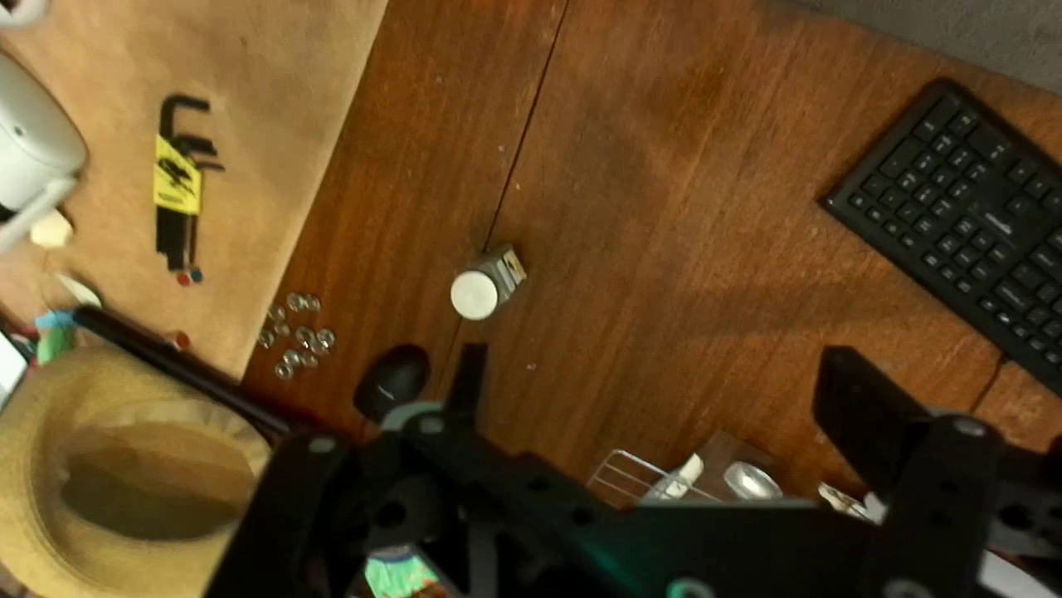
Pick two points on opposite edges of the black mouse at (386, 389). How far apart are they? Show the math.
Physical size ≈ 9.7 cm
Edges: (362, 414), (425, 350)
Apparent size = √((425 - 362)² + (414 - 350)²) = 90 px
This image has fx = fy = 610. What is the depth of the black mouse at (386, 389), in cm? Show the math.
Depth = focal length × physical size / apparent size = 610 × 9.7 / 90 = 65.7 cm
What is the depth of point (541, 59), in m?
0.550
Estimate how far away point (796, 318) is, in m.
0.588
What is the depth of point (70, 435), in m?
0.614
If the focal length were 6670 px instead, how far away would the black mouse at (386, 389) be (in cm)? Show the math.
Depth = focal length × physical size / apparent size = 6670 × 9.7 / 90 = 718.9 cm
